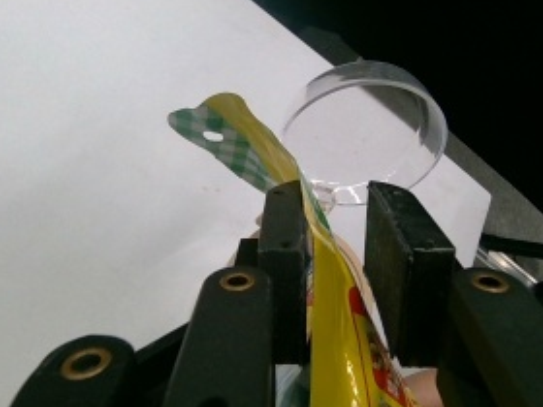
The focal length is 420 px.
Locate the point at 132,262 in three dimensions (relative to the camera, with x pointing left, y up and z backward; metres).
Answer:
(0.091, -0.039, -0.283)

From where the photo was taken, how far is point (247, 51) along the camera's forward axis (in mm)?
413

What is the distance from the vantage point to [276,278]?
7.9 cm

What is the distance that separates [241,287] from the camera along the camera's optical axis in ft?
0.237

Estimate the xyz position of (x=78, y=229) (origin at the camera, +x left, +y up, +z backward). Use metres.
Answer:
(0.125, -0.017, -0.279)

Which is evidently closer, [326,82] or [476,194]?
[326,82]

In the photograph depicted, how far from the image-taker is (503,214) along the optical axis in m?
1.500

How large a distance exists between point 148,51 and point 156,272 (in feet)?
0.643

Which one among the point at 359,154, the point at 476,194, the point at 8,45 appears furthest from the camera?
the point at 476,194

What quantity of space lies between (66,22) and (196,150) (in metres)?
0.147

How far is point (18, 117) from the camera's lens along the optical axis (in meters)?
0.298

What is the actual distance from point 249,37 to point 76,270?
27.7cm

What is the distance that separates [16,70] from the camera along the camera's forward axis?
313 millimetres

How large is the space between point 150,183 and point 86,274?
79mm

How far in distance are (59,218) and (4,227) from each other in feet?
0.098

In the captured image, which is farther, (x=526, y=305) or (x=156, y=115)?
(x=156, y=115)

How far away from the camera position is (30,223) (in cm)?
27.0

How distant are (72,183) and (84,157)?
2.2cm

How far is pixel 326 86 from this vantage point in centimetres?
18.0

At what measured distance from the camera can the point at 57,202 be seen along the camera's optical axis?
0.283 metres

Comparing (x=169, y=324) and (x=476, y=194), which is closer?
(x=169, y=324)

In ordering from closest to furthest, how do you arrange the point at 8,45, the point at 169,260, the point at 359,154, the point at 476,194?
the point at 359,154
the point at 169,260
the point at 8,45
the point at 476,194

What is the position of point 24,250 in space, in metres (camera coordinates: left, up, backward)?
(0.150, -0.029, -0.262)
